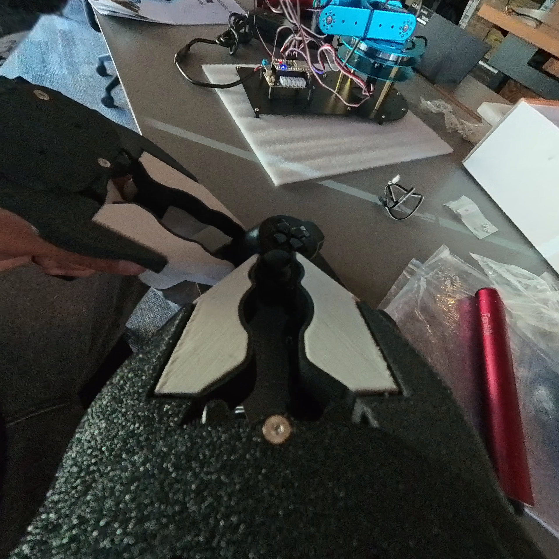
In this image, the depth of pixel x=125, y=346 is roughly 43 cm.
From the viewpoint of this photo, pixel x=509, y=172 is 30 cm away.
The photo places pixel x=252, y=101 at a depth of 33 cm.
The range from the camera to pixel x=35, y=403 is 25 cm.
A string stretched from pixel x=468, y=496 to pixel x=465, y=141 would measure 53 cm.
